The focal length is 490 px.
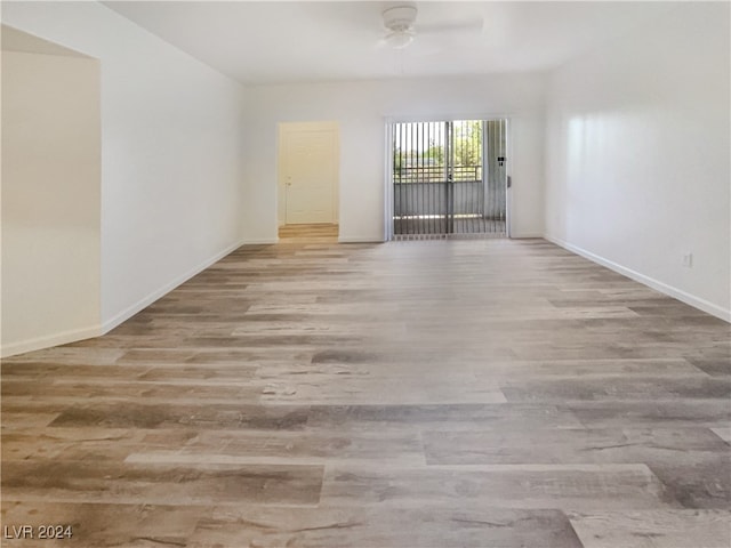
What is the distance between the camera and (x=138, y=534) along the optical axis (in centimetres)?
155

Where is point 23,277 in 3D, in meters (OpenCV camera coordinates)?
(-2.30, 0.03, 3.30)

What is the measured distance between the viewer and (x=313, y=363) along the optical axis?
3027 millimetres

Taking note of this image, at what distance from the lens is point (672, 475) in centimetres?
181

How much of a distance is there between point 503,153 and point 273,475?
7.75 meters

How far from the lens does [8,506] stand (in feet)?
5.55

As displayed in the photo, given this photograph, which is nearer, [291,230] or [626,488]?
[626,488]

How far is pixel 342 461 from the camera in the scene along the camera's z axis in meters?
1.95

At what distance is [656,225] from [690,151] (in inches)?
30.8

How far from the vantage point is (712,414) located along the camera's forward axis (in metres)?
2.26

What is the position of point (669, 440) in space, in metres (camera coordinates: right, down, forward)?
(1.27, 0.69, 2.06)

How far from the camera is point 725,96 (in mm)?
3662

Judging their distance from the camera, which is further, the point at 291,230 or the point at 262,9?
the point at 291,230

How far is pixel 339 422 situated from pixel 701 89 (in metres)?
3.91

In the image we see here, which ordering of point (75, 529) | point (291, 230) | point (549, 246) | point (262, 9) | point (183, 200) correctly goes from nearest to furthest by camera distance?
point (75, 529), point (262, 9), point (183, 200), point (549, 246), point (291, 230)

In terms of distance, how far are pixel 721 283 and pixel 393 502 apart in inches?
135

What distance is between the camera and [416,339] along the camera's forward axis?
344 centimetres

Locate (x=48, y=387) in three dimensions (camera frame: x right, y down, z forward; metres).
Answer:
(-1.74, 0.63, 2.71)

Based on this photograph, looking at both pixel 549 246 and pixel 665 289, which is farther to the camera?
pixel 549 246

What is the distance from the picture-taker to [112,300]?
382 cm

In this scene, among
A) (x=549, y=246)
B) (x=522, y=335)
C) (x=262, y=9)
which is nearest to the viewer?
(x=522, y=335)

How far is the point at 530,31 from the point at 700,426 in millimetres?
4381

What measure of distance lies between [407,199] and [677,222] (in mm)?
5180
